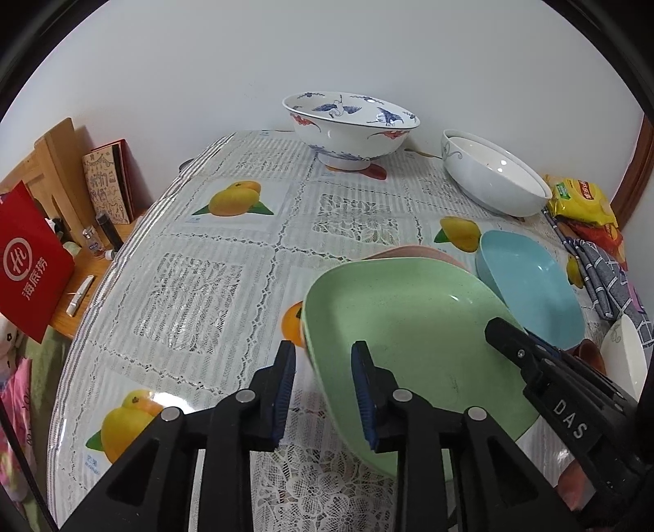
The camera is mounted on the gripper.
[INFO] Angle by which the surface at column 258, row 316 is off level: 0°
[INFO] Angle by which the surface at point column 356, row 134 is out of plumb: 21°
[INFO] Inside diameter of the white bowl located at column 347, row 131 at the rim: 17 centimeters
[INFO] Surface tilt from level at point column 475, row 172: 75°
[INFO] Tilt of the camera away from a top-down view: 41°
